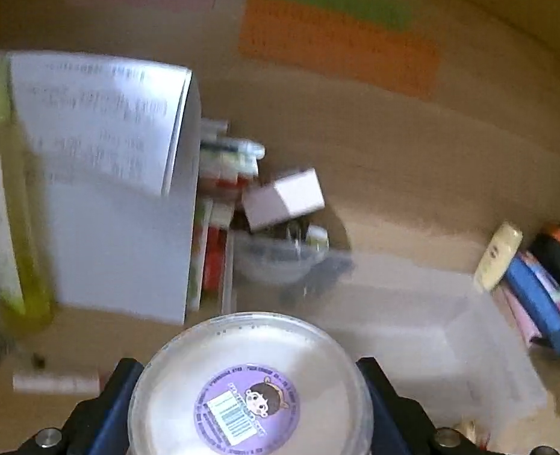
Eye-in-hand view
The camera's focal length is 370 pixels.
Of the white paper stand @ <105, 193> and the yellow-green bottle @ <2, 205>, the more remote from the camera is the white paper stand.
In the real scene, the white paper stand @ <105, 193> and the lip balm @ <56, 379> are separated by 13.8 cm, point to point.
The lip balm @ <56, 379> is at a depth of 20.9 cm.
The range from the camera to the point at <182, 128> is 21.1 cm.
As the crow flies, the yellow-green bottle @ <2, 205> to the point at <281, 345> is 20.9 cm.
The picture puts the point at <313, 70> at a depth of 34.2 cm.
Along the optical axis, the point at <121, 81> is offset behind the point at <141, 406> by 8.6 cm.
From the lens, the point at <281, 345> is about 9.9 cm away.
